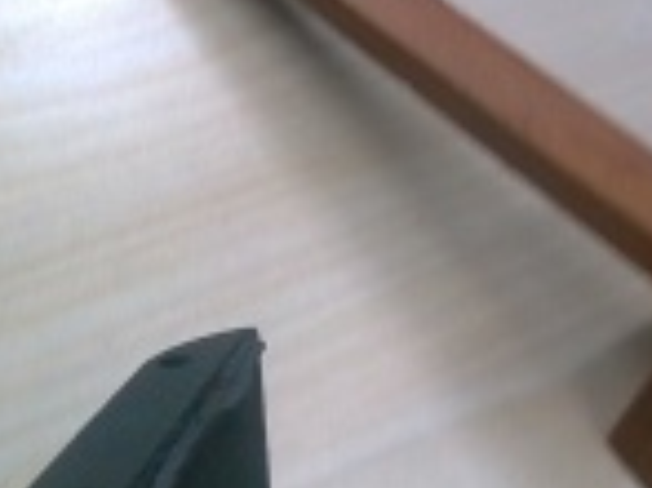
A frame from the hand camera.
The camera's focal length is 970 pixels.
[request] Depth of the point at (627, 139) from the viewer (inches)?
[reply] 6.5
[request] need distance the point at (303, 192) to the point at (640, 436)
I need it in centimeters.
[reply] 8.4
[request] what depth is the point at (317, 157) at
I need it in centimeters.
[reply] 21.0
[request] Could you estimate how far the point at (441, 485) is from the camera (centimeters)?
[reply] 16.5
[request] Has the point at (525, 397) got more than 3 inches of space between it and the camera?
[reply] Yep
